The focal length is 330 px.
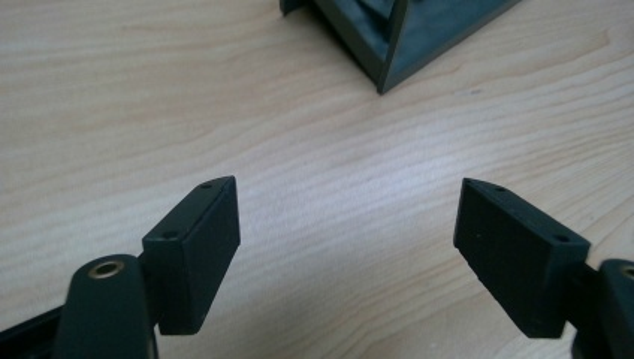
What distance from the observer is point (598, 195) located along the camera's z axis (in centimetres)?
16.7

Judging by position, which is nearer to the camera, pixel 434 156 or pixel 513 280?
pixel 513 280

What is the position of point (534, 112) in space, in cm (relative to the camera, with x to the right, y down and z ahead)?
(13.1, -4.0, 19.4)

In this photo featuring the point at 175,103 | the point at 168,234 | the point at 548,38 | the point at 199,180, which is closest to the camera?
the point at 168,234

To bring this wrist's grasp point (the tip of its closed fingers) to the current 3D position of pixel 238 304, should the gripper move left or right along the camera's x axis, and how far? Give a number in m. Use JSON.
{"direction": "left", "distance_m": 0.041}

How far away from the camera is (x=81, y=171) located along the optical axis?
0.496 ft

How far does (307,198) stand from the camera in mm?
155

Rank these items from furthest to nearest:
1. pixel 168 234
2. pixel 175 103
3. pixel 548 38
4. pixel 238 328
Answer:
pixel 548 38 > pixel 175 103 > pixel 238 328 > pixel 168 234

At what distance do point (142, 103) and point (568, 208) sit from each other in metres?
0.227

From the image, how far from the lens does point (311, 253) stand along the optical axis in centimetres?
14.2

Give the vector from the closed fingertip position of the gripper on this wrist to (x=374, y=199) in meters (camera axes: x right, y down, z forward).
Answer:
(0.018, 0.002, 0.044)

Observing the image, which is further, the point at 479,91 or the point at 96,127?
the point at 479,91

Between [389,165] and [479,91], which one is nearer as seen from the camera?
[389,165]

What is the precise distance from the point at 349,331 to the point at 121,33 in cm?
21.1

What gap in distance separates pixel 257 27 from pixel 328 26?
0.153ft

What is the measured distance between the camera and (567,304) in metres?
0.065

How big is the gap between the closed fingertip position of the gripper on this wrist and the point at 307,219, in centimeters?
4.0

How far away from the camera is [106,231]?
0.139 meters

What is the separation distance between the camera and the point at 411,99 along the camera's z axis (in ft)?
0.628

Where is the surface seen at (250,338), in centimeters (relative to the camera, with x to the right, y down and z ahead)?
(-2.6, 6.1, 12.4)

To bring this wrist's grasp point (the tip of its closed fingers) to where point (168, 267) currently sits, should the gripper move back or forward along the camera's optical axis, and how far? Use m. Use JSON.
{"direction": "back", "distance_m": 0.048}

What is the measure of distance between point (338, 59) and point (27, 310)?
19.3 centimetres

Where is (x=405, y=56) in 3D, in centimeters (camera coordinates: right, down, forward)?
(5.1, -7.1, 18.7)

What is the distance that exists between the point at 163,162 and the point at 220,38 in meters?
0.094

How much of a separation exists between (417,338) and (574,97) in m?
0.183

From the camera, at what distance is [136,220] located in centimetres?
14.2

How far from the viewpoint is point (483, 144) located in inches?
7.07
